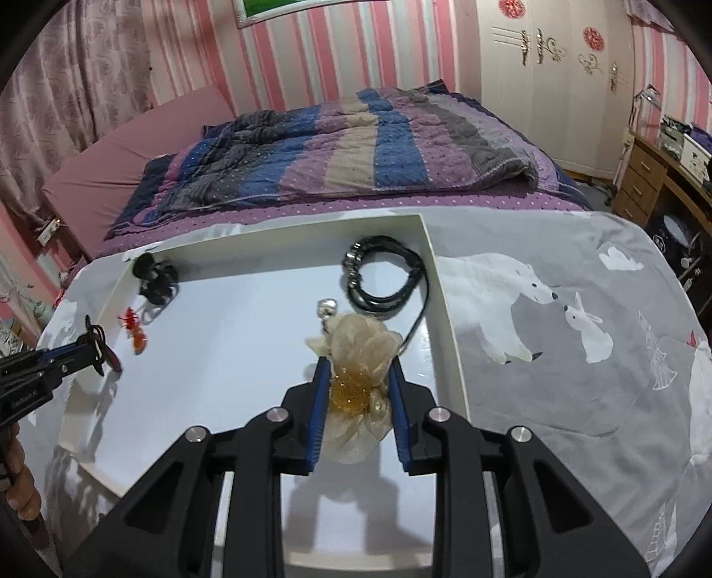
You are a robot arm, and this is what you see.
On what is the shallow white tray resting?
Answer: A grey fabric with polar bears
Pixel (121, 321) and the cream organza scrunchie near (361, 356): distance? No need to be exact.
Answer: A straight line from pixel (121, 321) to the cream organza scrunchie near (361, 356) would be 11 inches long.
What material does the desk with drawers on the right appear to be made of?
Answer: Brown wood
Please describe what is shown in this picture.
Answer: A black gripper holds a sheer, cream-coloured item above a shallow white tray containing a few small objects, in a bedroom with striped pink walls and a bed with a striped cover.
